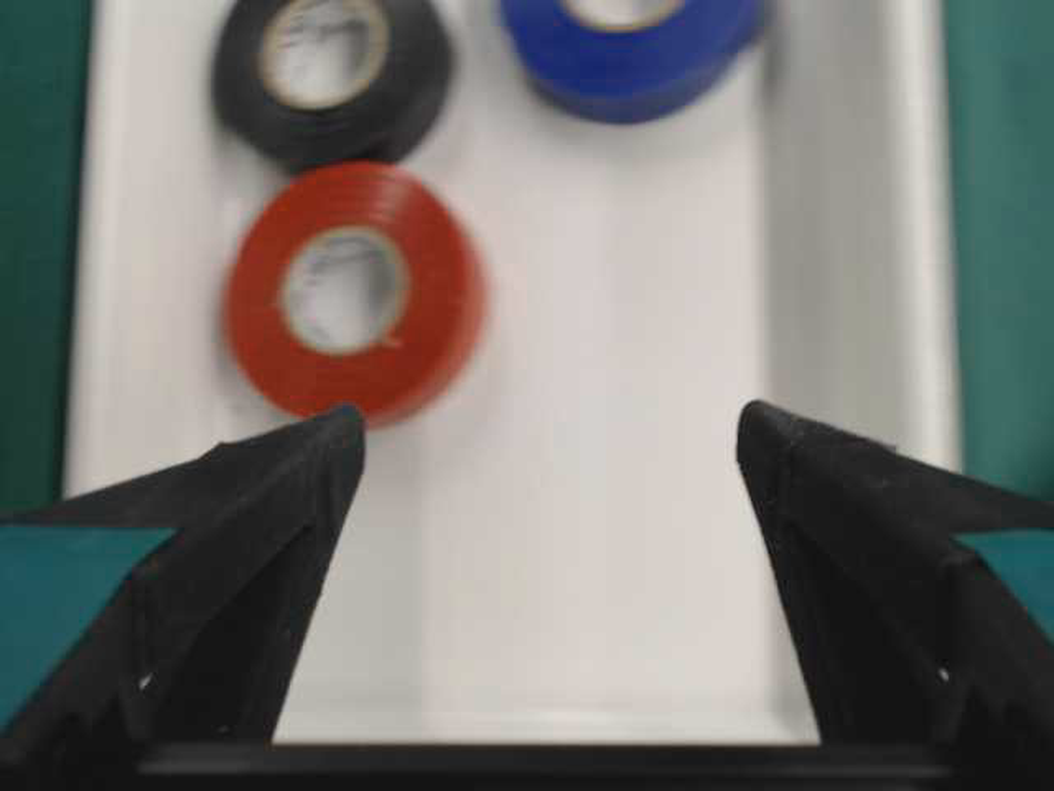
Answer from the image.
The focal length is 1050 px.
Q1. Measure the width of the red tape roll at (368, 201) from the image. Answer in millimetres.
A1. 70 mm or so.

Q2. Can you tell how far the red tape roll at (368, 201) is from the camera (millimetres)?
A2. 287 mm or so.

